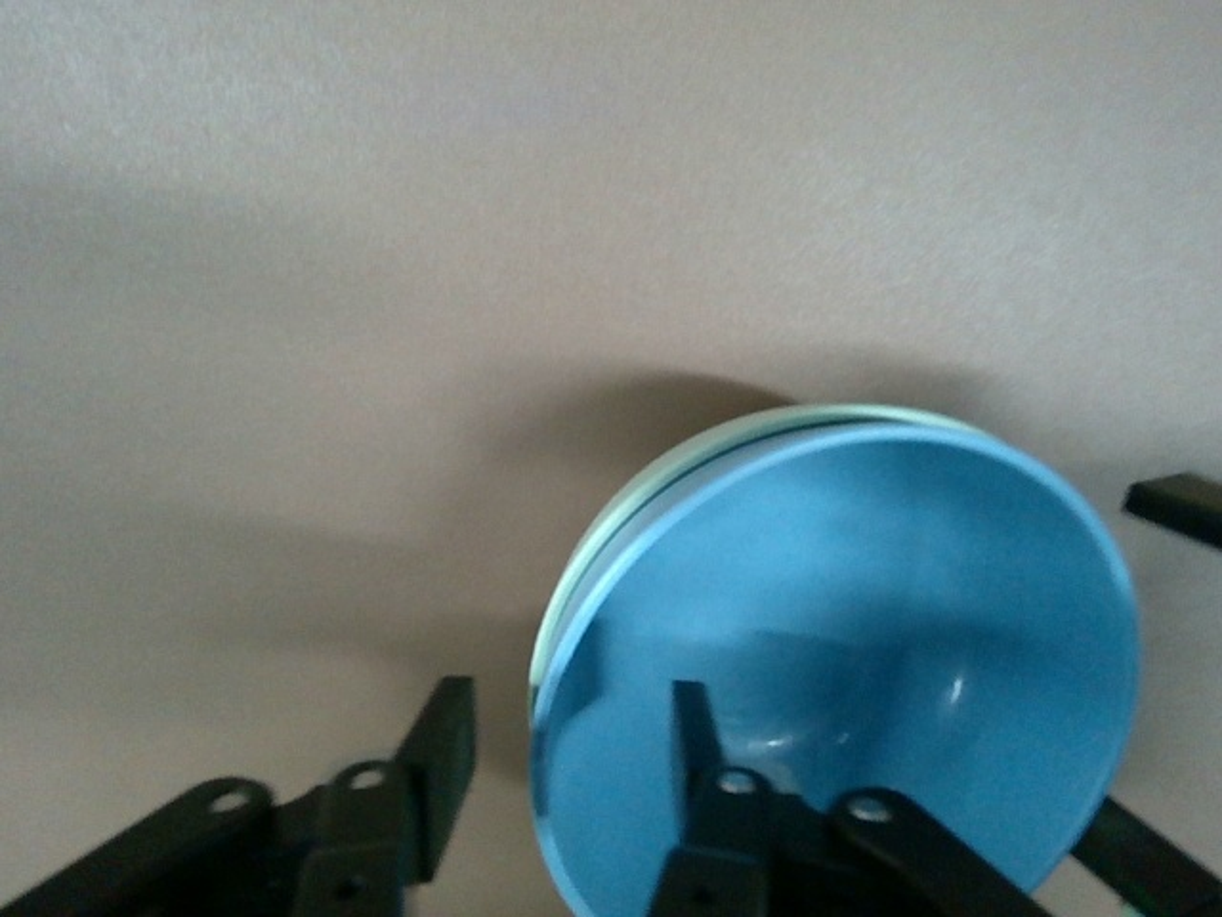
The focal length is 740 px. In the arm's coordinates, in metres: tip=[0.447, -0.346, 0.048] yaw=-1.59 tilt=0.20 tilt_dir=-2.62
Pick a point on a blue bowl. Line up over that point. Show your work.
Blue bowl: at (902, 610)
Spot straight below the gripper: (569, 732)
Offset right in the picture: about 0.092 m
Offset up in the picture: about 0.012 m
Picture right, in the arm's axes = (cos(yaw), sin(yaw)) = (cos(-1.59), sin(-1.59)) = (-0.019, -1.000)
Picture up, in the arm's axes = (-sin(yaw), cos(yaw)) = (1.000, -0.019)
Move = offset right * picture right + offset up * picture up = 0.092 * (-0.019, -1.000) + 0.012 * (1.000, -0.019) = (0.010, -0.092) m
Goal = tip + move = (0.447, -0.346) + (0.010, -0.092) = (0.457, -0.438) m
Distance to move = sqrt(0.010^2 + (-0.092)^2) = 0.093 m
Lined up before moving (within 0.02 m)? 0.093 >= 0.02, so no
